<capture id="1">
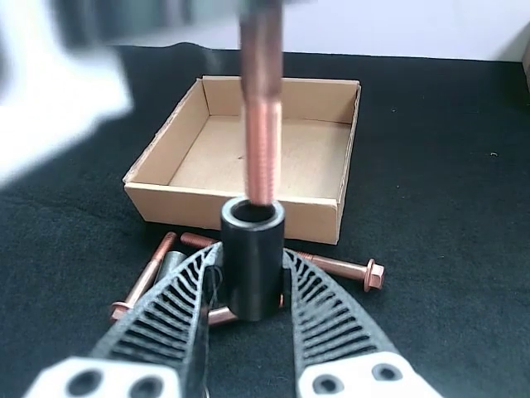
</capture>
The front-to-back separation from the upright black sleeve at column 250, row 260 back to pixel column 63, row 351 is 5.0 in.
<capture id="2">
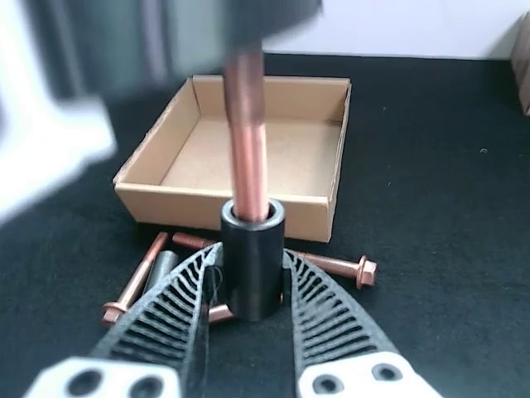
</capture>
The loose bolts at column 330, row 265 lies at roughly 9.7 in from the camera.
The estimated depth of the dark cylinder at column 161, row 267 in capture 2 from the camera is 9.7 in.
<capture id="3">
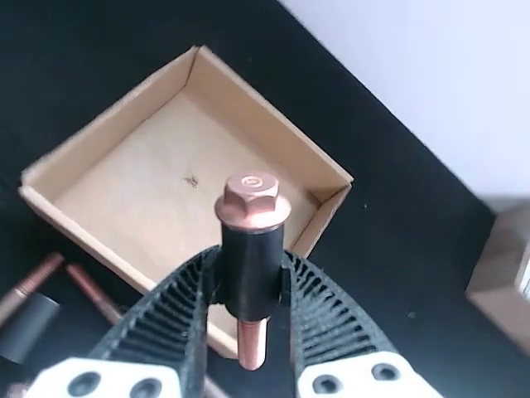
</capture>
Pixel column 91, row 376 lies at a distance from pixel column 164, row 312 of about 0.9 in.
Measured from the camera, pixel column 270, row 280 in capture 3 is 4.6 in away.
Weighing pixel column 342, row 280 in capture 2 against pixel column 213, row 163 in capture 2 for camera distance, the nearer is pixel column 342, row 280 in capture 2.
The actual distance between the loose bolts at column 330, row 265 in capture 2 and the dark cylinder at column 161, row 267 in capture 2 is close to 4.4 in.
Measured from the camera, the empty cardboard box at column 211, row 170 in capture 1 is 13.2 in away.
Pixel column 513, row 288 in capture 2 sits 9.1 in from the camera.
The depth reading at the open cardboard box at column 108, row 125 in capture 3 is 9.4 in.
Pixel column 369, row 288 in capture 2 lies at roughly 9.6 in from the camera.
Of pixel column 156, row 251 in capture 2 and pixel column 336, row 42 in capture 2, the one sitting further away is pixel column 336, row 42 in capture 2.
